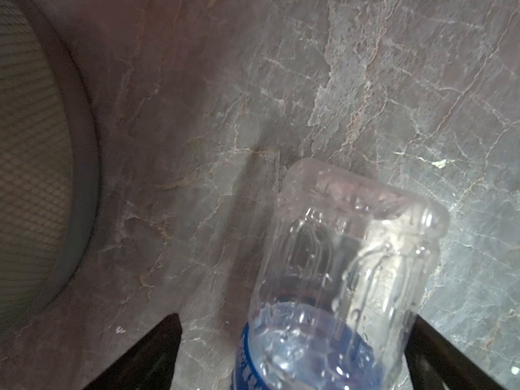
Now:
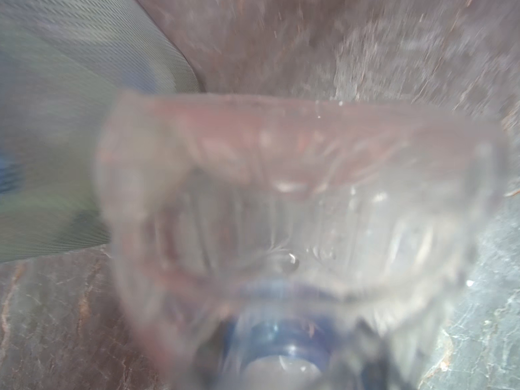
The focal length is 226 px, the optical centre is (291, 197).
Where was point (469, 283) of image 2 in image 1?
[514, 371]
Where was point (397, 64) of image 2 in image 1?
[438, 24]
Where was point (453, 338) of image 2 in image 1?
out of view
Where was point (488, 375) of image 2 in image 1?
out of view
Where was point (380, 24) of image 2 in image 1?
out of view
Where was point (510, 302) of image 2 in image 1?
out of view
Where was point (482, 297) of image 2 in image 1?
out of view
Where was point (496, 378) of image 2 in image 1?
out of view
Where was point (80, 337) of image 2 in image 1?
out of view
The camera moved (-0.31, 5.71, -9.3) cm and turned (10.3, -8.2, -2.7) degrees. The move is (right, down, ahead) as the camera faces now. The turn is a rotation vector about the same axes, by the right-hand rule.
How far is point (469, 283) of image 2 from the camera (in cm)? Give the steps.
In image 1: (514, 371)
Lens distortion: small, but non-square pixels can throw off triangulation
Depth: about 18.7 cm
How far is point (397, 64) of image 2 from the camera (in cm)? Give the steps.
In image 1: (438, 24)
Lens distortion: small, but non-square pixels can throw off triangulation
Depth: about 20.8 cm
